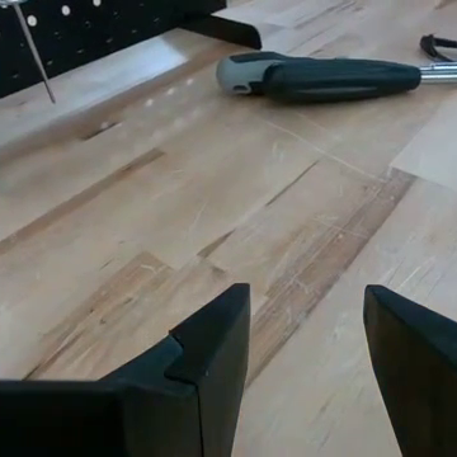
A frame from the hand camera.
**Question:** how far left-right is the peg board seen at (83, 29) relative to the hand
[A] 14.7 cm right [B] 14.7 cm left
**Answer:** [B]

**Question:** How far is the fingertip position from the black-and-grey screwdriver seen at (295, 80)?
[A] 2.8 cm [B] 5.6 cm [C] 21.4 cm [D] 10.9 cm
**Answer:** [C]

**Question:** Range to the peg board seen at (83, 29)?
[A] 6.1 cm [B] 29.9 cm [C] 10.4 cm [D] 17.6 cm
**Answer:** [B]

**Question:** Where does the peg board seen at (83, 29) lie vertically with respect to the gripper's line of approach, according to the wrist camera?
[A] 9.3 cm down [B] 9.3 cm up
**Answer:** [B]

